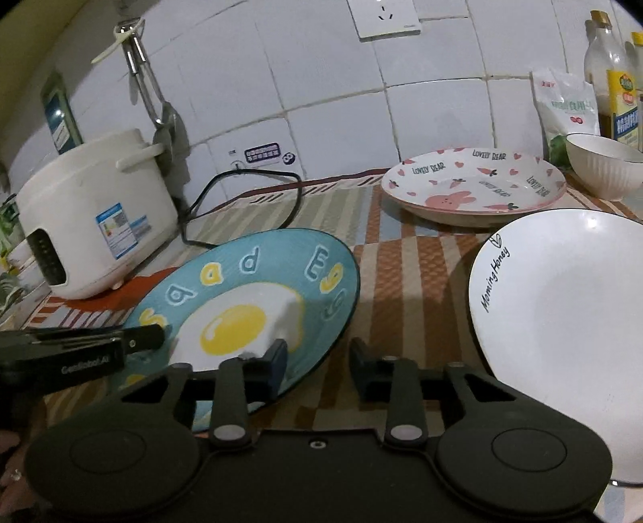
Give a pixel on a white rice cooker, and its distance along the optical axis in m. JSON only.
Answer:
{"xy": [93, 217], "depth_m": 0.306}

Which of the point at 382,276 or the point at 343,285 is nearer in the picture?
the point at 343,285

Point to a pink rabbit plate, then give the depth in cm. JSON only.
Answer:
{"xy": [474, 189], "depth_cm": 29.1}

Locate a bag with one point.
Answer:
(567, 109)

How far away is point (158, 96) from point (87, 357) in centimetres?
48.9

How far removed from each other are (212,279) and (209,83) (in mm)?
347

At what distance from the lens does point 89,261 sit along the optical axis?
315 millimetres

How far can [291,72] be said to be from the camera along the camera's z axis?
36.2 cm

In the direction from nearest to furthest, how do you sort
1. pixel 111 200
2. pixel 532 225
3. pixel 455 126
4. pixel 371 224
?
1. pixel 532 225
2. pixel 371 224
3. pixel 111 200
4. pixel 455 126

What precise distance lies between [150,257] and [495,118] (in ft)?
1.865

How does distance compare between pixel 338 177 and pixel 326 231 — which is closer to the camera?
pixel 326 231

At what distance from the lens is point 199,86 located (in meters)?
0.394

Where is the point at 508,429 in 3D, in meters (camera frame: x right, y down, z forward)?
(0.043, 0.034, 0.051)

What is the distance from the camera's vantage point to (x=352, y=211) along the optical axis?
0.338 meters

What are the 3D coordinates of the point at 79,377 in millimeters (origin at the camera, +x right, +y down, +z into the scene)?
(-127, 52, 116)

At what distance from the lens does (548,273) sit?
15.6 cm

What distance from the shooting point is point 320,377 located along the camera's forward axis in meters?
0.167

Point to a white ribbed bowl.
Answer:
(607, 169)

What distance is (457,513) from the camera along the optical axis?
0.034 metres

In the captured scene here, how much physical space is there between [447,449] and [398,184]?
31.3cm

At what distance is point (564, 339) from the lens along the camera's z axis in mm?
125
